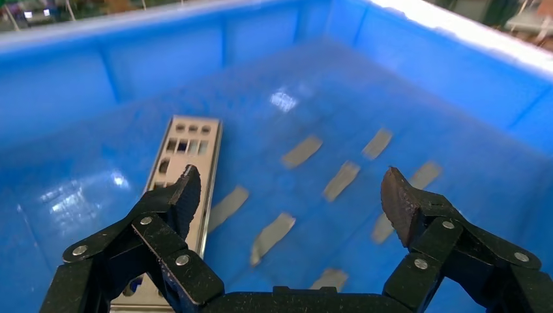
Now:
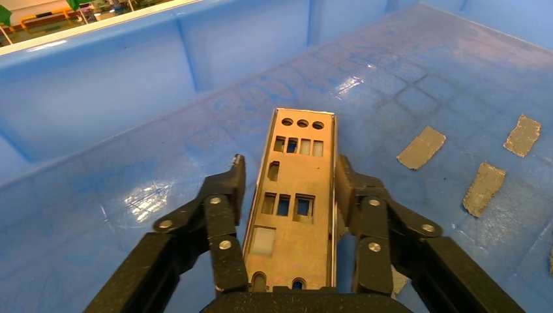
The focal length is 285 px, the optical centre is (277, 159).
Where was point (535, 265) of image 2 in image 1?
[365, 232]
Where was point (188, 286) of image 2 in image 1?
hidden
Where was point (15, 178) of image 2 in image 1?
out of view
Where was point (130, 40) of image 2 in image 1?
[51, 56]
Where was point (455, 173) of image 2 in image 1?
[324, 169]
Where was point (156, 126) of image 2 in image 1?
[77, 131]
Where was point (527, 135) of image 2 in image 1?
[380, 143]
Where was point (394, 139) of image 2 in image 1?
[282, 144]
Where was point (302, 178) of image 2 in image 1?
hidden
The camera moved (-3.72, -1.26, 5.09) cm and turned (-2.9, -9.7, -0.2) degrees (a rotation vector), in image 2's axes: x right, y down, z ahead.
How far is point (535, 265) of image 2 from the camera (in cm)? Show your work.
Same point in image 1: (365, 232)
Lens distortion: small
Without the rotation = (365, 232) rotated by (2.9, 9.7, 0.2) degrees = (420, 222)
Shift in x = 420 - 535 = -115 px
Pixels from centre = 420 - 277 = 143 px
Depth = (focal length * move right - pixels from centre * move ahead) / shift = (285 * (-3.72) - 143 * 5.09) / (-115) = (-1060.2 - 727.87) / (-115) = -1788.07 / (-115) = 15.5 cm
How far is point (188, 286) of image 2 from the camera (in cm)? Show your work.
Same point in image 1: hidden, so can't triangulate
Depth ≈ 14.8 cm
